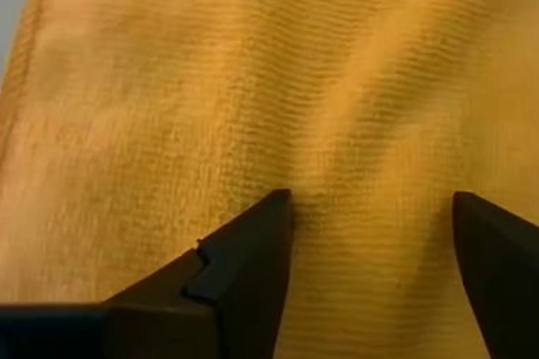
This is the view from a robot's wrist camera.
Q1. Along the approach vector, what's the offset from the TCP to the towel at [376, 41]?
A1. 2.4 cm

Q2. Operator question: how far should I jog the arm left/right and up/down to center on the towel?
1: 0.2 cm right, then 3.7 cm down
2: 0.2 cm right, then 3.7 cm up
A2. 2: 0.2 cm right, then 3.7 cm up

